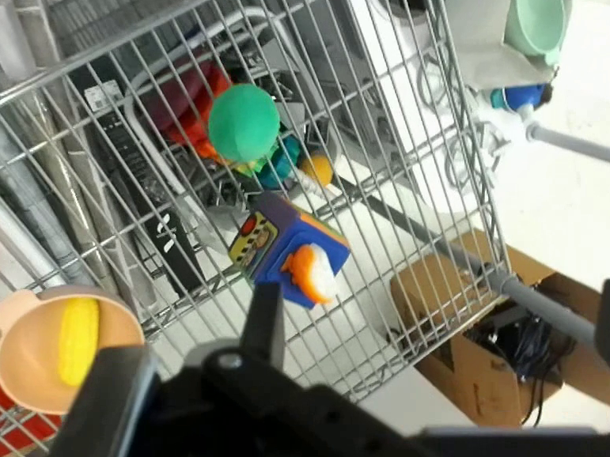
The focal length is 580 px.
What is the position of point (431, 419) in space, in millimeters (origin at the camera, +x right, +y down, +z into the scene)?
(285, 430, 1278)

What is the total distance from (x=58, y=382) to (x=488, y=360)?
3.329ft

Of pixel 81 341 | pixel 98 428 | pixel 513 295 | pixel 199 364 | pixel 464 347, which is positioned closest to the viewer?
pixel 98 428

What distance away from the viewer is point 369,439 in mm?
84

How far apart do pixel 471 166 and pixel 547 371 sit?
0.859 metres

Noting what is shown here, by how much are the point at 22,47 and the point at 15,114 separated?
114 mm

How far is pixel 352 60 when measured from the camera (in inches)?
35.27

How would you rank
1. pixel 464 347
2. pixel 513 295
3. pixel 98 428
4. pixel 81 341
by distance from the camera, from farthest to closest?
pixel 464 347, pixel 513 295, pixel 81 341, pixel 98 428

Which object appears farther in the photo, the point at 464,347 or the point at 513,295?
the point at 464,347

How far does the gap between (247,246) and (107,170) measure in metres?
0.571

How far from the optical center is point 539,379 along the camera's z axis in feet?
4.425

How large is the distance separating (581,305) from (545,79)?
0.725 m

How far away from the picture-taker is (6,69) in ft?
3.060

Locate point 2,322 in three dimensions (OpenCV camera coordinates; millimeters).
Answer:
(-238, 75, 474)

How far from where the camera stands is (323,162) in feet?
3.381

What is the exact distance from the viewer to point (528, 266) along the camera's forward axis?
1427mm

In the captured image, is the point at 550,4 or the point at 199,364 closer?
the point at 199,364

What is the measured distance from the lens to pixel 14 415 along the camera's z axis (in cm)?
58.4

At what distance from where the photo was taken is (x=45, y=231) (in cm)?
102.0

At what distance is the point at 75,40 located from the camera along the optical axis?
1.003 meters

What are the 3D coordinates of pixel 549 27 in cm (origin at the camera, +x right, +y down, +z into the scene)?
(35.1, -28.9, 82.0)

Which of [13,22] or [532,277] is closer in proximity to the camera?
[13,22]

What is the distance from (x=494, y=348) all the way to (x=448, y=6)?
78.6 centimetres
